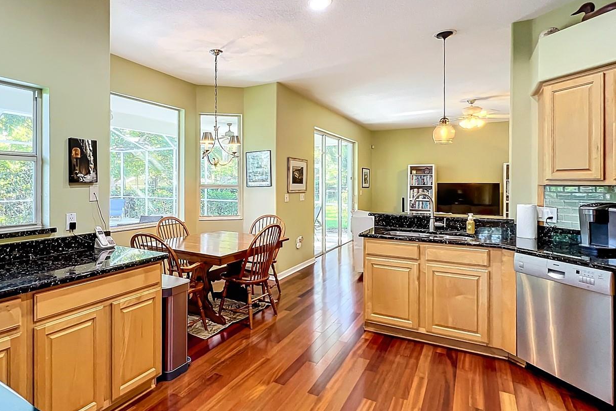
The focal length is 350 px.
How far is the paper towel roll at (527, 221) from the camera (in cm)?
285.7
